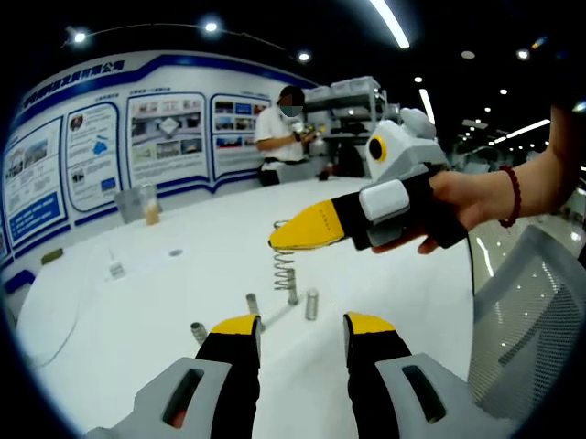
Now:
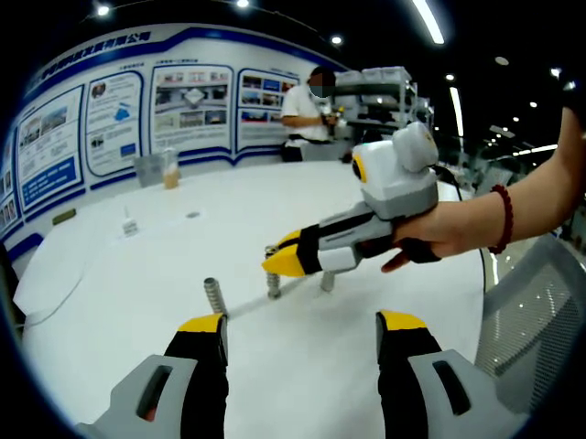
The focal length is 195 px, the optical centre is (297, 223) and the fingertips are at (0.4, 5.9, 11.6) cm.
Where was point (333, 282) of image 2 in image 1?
[316, 309]
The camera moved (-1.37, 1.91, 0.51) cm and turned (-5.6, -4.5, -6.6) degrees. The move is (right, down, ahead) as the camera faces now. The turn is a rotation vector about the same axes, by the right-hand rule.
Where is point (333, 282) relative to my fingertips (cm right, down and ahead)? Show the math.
Match in image 1: (316, 309)
Lens distortion: too large to triangulate
Estimated depth ≈ 24.4 cm
Right of the camera ≈ 4.6 cm
Down from the camera ≈ 7.6 cm
Offset = (right, down, depth) - fingertips = (4.6, 7.6, 24.4) - (0.4, 5.9, 11.6) = (4.2, 1.7, 12.8) cm
Between the fingers? no
